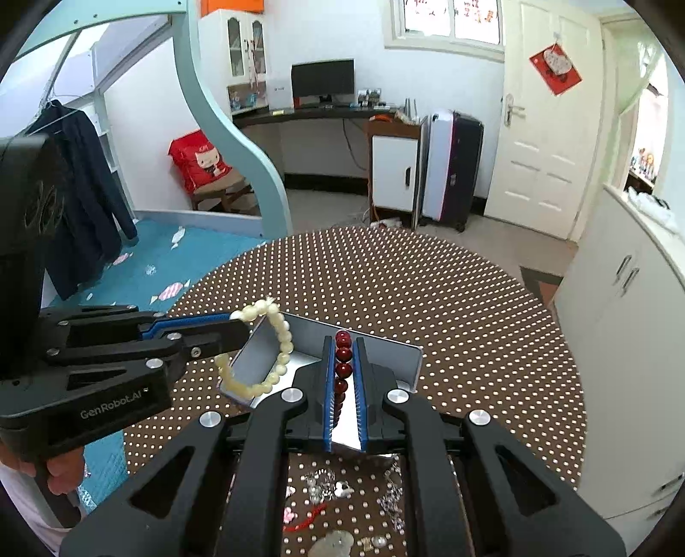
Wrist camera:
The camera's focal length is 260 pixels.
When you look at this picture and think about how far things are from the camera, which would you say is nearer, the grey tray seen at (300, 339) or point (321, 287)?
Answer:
I'd say the grey tray seen at (300, 339).
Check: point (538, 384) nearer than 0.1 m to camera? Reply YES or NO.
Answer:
NO
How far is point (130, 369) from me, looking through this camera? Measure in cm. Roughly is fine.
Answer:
I'd say 6 cm.
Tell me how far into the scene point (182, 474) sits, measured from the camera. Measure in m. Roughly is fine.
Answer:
Point (182, 474) sits about 0.05 m away.
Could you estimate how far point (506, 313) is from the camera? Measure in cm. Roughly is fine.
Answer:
30 cm.
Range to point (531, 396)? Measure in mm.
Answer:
It's 210 mm away.
